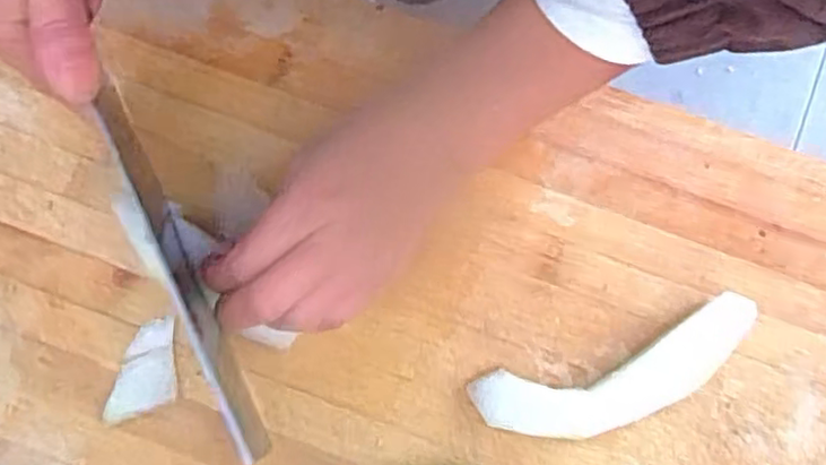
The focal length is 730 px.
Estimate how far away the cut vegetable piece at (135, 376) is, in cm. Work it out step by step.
Opposite edges: (169, 315), (127, 420)
True size ≈ 5.1 cm
Apparent size = √((169 − 127)² + (420 − 315)²) = 113 px
Depth = focal length × true size ÷ apparent size = 730 × 5.1 ÷ 113 = 32.9 cm
